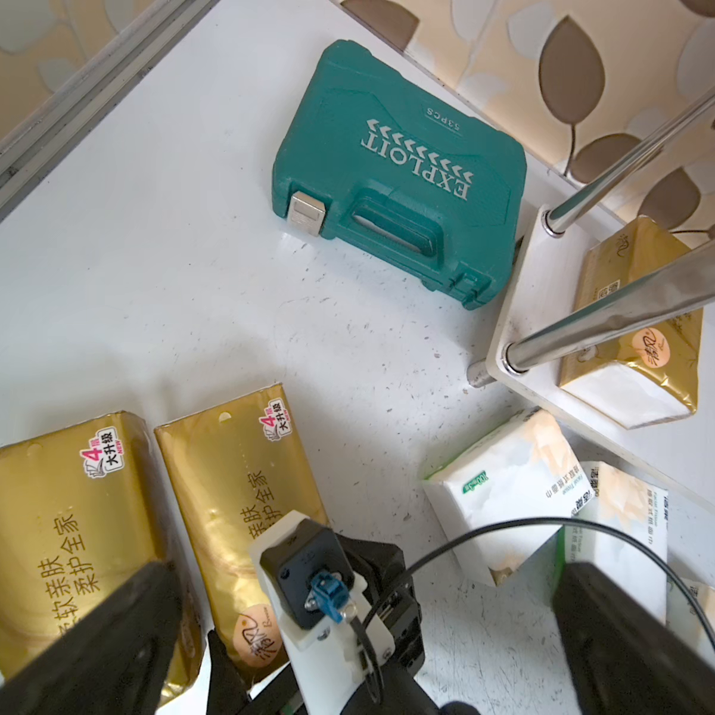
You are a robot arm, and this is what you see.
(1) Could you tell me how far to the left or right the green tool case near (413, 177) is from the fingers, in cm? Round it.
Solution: 4 to the right
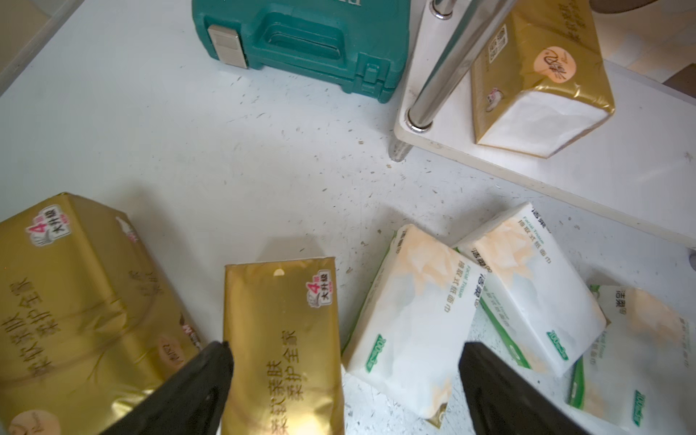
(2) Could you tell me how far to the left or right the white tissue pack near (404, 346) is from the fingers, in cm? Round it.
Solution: 5 to the right
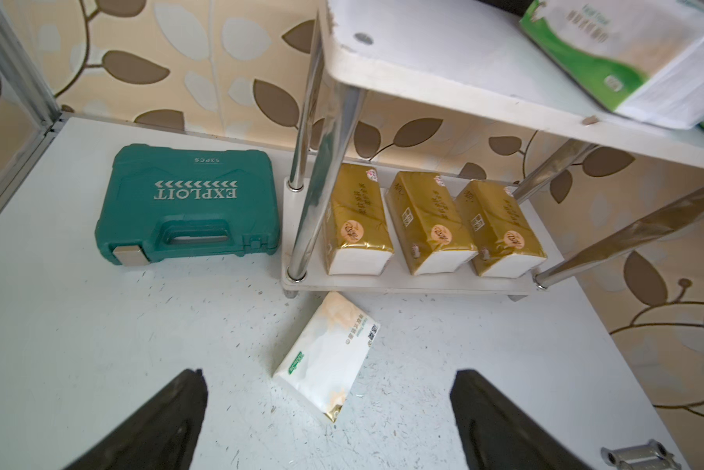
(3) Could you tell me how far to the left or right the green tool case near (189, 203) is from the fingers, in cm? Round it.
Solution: 22 to the left
